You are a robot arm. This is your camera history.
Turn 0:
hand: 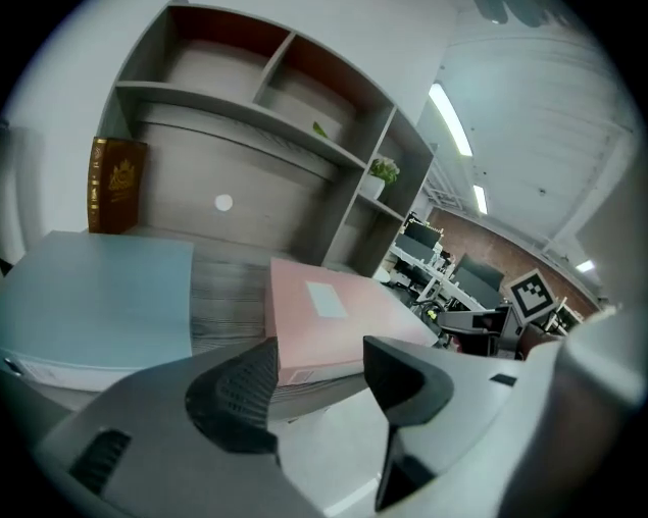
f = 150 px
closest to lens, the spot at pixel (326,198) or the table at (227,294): the table at (227,294)
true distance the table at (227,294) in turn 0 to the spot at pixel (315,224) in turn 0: 359 mm
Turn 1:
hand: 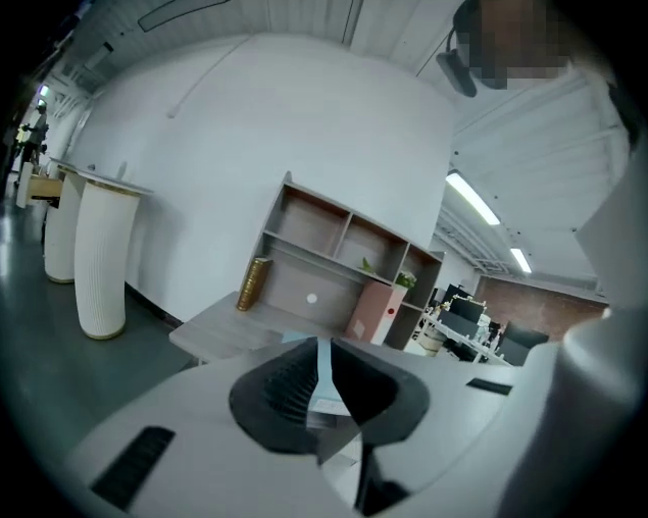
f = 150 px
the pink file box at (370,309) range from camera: 620 mm
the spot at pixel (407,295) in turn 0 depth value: 2517 mm
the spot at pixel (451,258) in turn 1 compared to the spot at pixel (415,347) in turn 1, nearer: the spot at pixel (415,347) in turn 1
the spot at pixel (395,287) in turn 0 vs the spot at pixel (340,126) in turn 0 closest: the spot at pixel (340,126) in turn 0
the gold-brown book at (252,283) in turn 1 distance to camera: 553 mm
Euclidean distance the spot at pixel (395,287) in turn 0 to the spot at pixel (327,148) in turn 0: 3025 mm
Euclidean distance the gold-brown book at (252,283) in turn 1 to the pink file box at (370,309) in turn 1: 493 mm
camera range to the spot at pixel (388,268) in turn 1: 728 mm
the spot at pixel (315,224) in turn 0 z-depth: 517 mm
